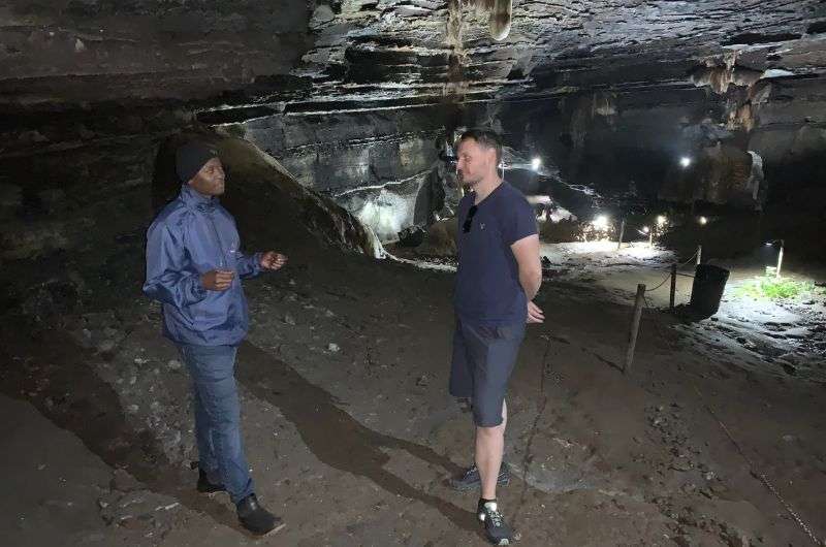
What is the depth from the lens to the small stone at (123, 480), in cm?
331.2
